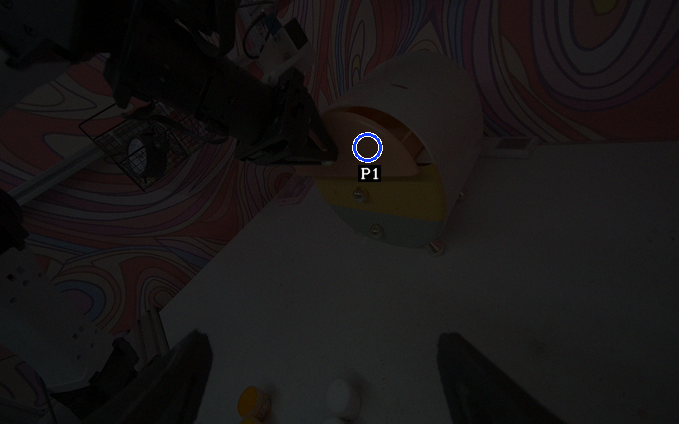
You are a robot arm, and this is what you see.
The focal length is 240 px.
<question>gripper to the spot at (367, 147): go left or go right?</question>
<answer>right</answer>
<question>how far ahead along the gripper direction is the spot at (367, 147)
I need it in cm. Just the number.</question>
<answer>22.0</answer>
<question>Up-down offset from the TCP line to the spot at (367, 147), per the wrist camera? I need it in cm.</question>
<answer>up by 2.6</answer>
